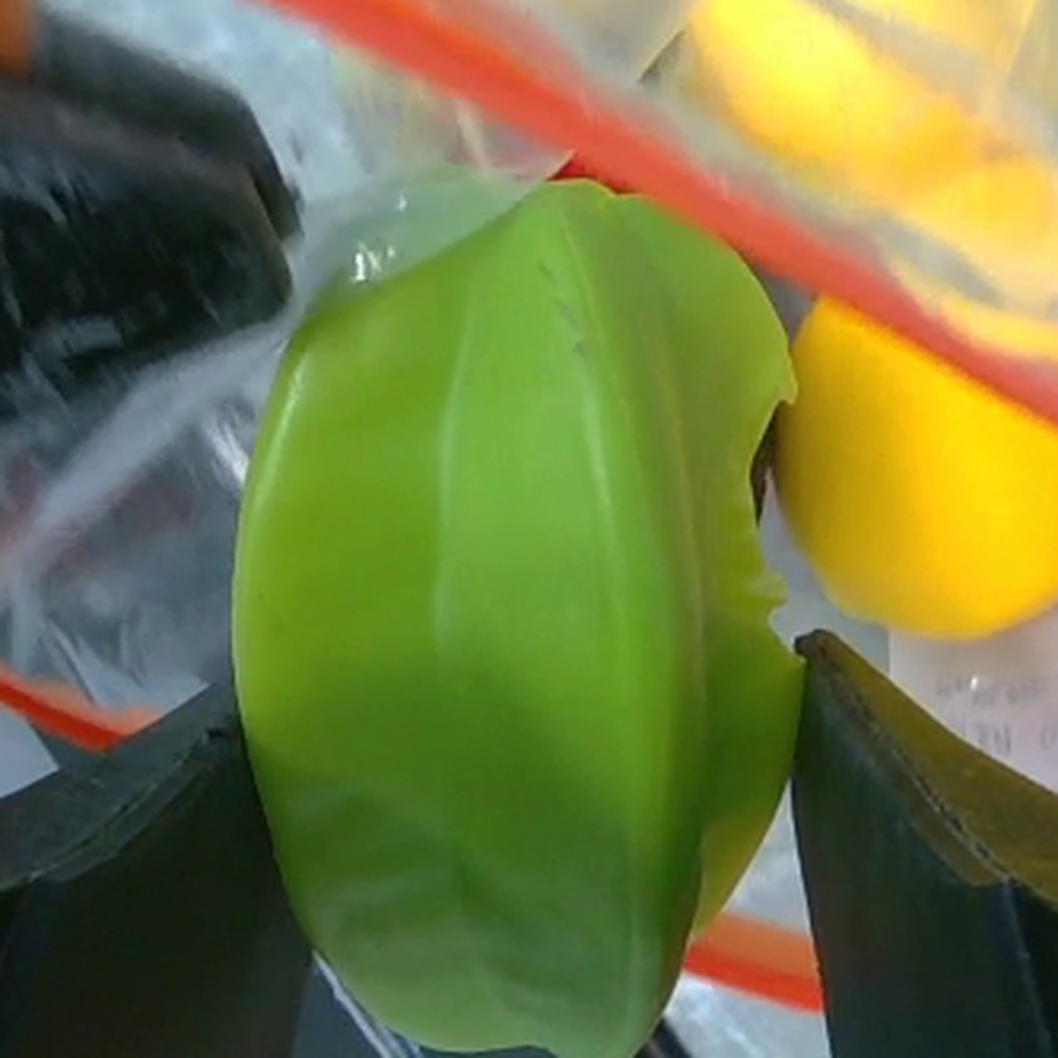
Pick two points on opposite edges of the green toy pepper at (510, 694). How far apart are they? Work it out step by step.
Real size ≈ 8.0 cm
Edges: (476, 1052), (561, 182)
Size in the image = √((561 - 476)² + (1052 - 182)²) = 874 px
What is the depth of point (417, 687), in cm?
10.6
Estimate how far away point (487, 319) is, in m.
0.101
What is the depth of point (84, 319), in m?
0.084
